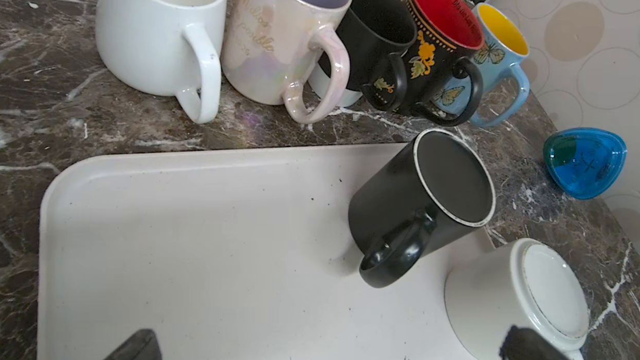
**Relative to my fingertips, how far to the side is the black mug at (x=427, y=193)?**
6.8 cm right.

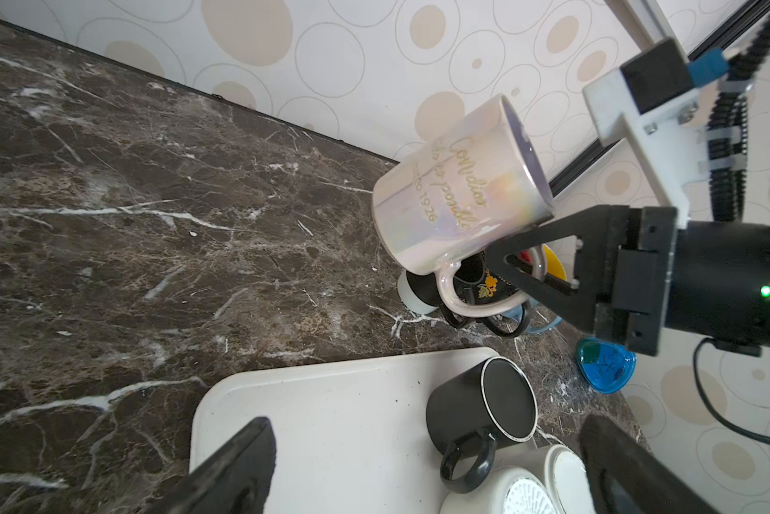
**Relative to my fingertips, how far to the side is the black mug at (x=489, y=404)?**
6.0 cm right.

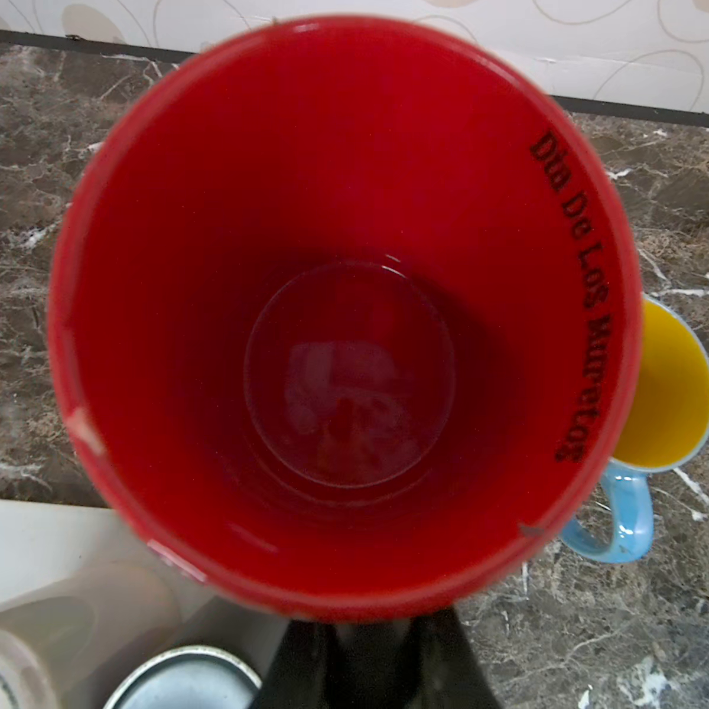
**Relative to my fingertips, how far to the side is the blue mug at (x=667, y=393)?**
16.3 cm right.

